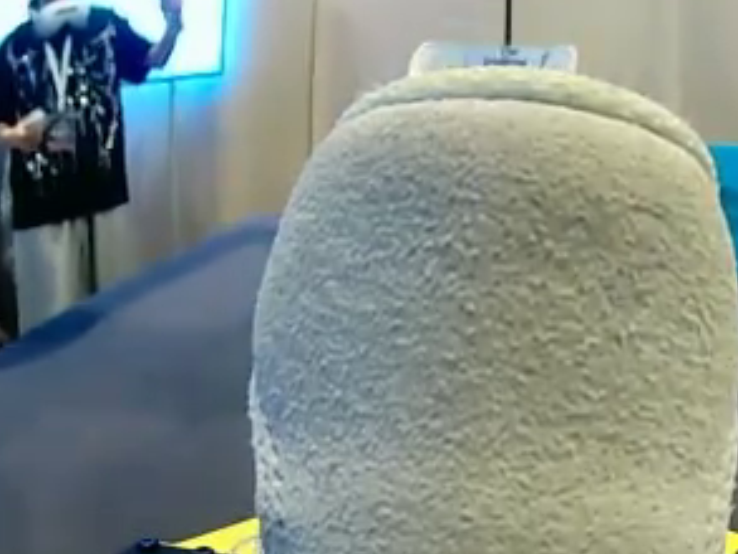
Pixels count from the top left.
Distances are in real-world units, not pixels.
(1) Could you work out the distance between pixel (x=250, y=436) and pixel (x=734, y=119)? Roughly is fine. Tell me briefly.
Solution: About 187 cm, straight-line.
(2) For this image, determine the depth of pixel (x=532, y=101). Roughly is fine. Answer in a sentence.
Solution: That's 6 cm.
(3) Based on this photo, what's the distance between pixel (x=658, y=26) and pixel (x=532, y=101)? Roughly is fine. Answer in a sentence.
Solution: It comes to 189 cm.
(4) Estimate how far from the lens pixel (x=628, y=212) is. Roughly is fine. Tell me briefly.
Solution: About 6 cm.
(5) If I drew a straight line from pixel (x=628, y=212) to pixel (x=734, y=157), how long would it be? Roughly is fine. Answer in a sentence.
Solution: The distance is about 53 cm.
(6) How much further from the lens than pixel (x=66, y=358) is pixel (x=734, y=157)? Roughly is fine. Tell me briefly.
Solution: Approximately 13 cm.
